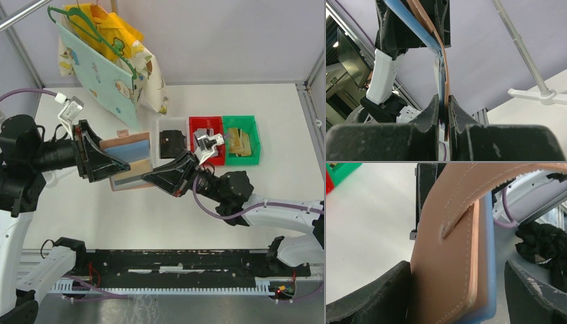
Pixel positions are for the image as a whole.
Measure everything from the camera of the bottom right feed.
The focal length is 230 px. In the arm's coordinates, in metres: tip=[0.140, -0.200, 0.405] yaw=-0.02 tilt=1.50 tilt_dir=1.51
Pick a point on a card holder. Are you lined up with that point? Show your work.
Card holder: at (449, 267)
Going straight down, the gripper lands at: (457, 263)
Gap right in the picture ≈ -0.024 m
Gap up in the picture ≈ -0.021 m
Picture right, in the arm's axes = (cos(yaw), sin(yaw)) = (cos(-0.02), sin(-0.02)) = (1.000, -0.020)
Picture up, in the arm's axes = (-sin(yaw), cos(yaw)) = (0.020, 1.000)
Move = gap right * picture right + gap up * picture up = -0.024 * (1.000, -0.020) + (-0.021) * (0.020, 1.000) = (-0.024, -0.021) m
New position = tip + move = (0.140, -0.200) + (-0.024, -0.021) = (0.116, -0.221) m
Length of the move = sqrt((-0.024)^2 + (-0.021)^2) = 0.032 m
Lined up (within 0.02 m)? 0.032 >= 0.02, so no
